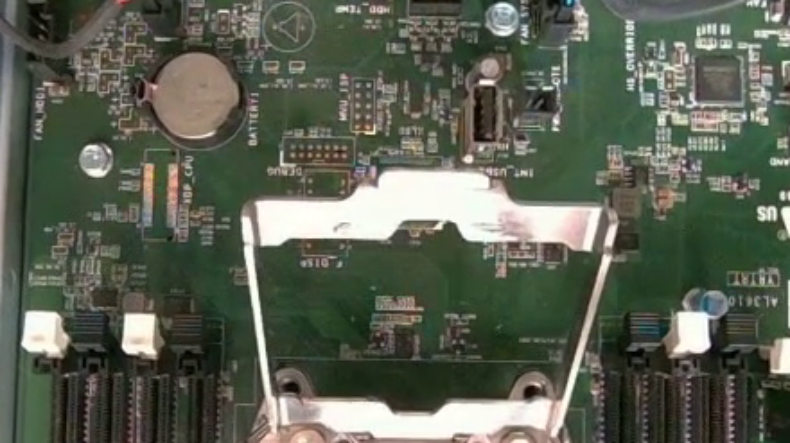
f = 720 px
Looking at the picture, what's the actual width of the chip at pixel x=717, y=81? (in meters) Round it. 0.01
